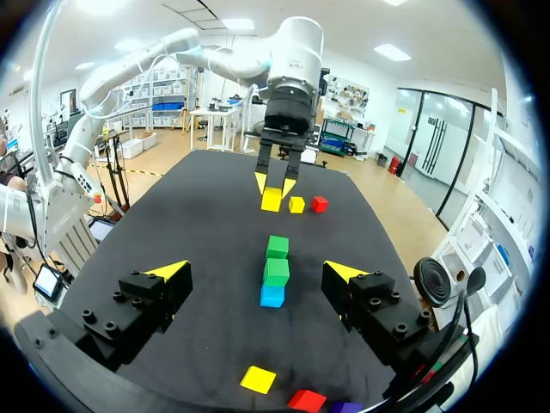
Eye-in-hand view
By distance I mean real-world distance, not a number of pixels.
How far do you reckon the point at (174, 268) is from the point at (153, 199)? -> about 0.399 metres
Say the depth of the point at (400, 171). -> about 3.525 metres
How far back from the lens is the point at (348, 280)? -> about 0.075 metres
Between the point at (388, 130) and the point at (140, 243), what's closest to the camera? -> the point at (140, 243)
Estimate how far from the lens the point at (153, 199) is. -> about 0.409 metres
